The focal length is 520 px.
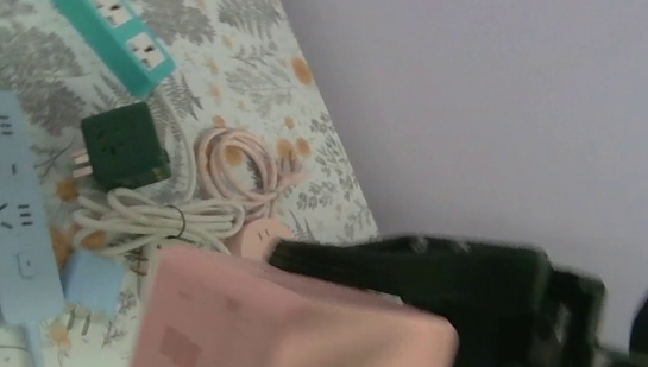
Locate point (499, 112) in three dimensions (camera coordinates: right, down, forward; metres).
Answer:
(0.235, -0.095, 0.735)

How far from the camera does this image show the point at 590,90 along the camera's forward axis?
68.2 centimetres

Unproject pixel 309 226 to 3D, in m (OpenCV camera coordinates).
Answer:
(-0.020, 0.055, 0.655)

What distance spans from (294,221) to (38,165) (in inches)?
12.35

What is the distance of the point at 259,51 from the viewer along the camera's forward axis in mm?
718

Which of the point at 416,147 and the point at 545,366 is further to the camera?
the point at 416,147

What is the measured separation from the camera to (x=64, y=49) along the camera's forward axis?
45.6 cm

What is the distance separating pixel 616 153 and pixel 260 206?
1.450 ft

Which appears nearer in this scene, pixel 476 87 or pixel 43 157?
pixel 43 157

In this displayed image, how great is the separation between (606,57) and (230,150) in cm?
46.7

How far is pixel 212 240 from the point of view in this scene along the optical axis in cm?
46.4

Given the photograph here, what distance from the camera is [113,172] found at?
38.9cm

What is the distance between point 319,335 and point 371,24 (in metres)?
0.76

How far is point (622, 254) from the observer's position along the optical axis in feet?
2.25

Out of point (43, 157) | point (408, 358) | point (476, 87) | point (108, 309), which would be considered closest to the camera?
point (408, 358)

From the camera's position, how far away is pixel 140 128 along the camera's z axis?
1.309ft

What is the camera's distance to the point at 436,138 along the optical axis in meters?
0.78

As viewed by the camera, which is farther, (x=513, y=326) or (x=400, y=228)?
(x=400, y=228)

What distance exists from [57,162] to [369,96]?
1.713 ft

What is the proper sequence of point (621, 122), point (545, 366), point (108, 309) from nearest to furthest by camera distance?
point (545, 366) → point (108, 309) → point (621, 122)

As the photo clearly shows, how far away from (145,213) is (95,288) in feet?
0.24

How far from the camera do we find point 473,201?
76.5 cm

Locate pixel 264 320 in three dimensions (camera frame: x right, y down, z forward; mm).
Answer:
(-12, 27, 101)
